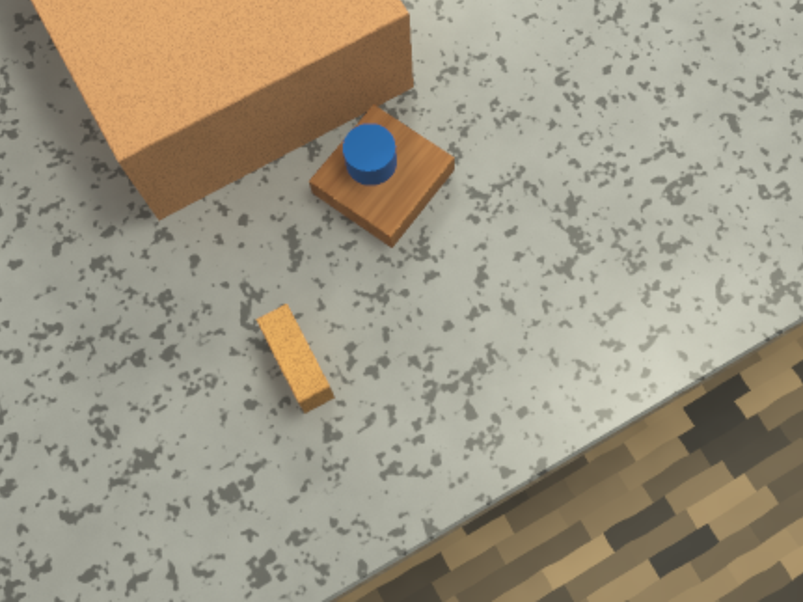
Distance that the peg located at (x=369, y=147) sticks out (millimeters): 21
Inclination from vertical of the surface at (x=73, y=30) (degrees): 90
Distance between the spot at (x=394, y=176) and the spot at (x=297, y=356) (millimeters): 126
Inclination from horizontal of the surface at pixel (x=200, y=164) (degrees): 90
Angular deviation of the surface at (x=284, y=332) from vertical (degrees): 90
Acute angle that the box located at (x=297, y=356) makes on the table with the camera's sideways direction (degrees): 62
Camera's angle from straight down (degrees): 18
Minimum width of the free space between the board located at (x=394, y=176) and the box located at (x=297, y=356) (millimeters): 69
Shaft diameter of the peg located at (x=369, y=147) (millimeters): 31
